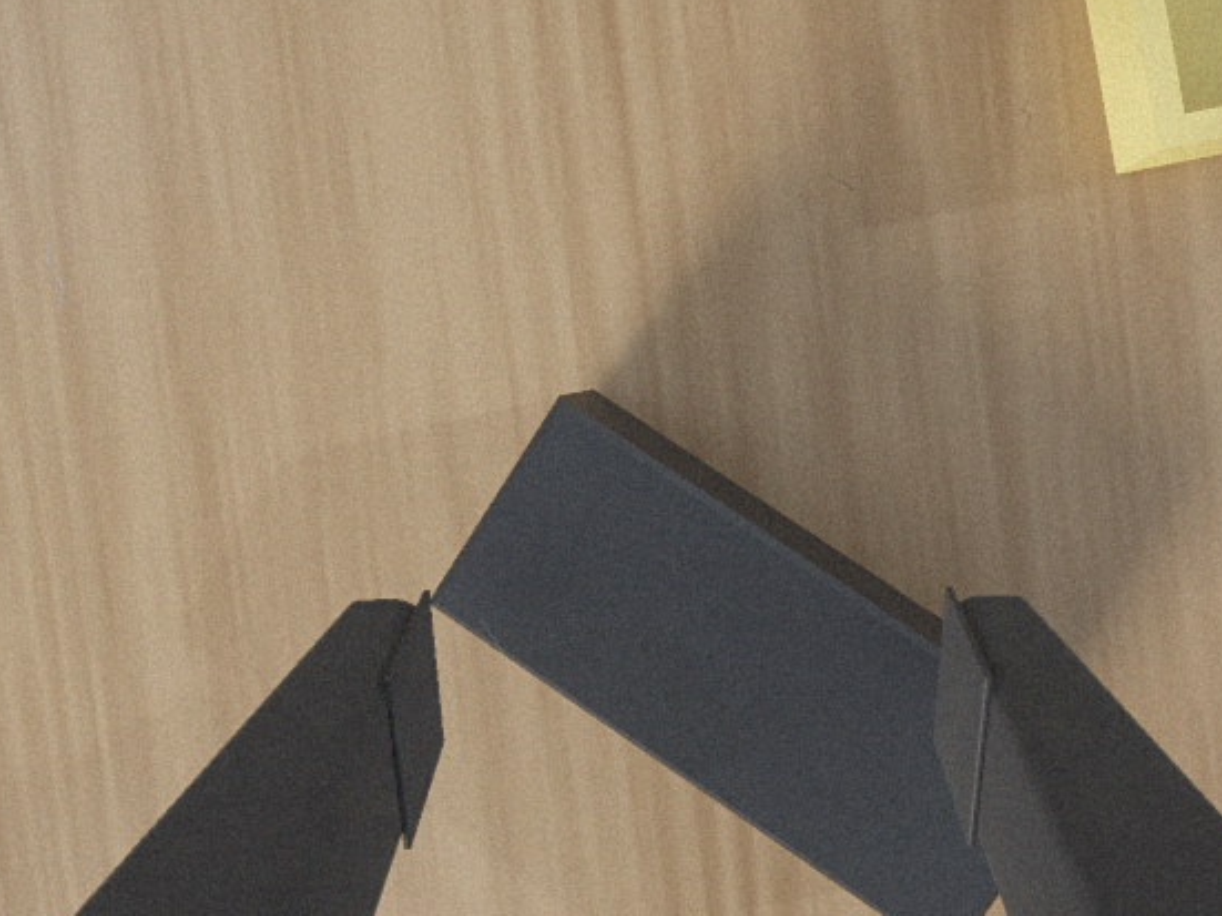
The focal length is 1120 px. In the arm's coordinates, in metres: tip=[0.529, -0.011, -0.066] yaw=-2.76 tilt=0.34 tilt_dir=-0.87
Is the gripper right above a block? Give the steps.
Block: at (726, 650)
Spot straight below the gripper: (705, 622)
Gap right in the image ≈ 0.002 m
Gap up in the image ≈ -0.003 m
Image right, in the arm's axes = (cos(yaw), sin(yaw)) = (cos(-2.76), sin(-2.76)) = (-0.928, -0.372)
Image up, in the arm's axes = (-sin(yaw), cos(yaw)) = (0.372, -0.928)
Move = gap right * image right + gap up * image up = 0.002 * (-0.928, -0.372) + (-0.003) * (0.372, -0.928) = (-0.003, 0.002) m
Target = tip + move = (0.529, -0.011) + (-0.003, 0.002) = (0.526, -0.009) m
Distance to move = sqrt((-0.003)^2 + 0.002^2) = 0.004 m
Lined up (within 0.02 m)? 0.004 < 0.02, so yes
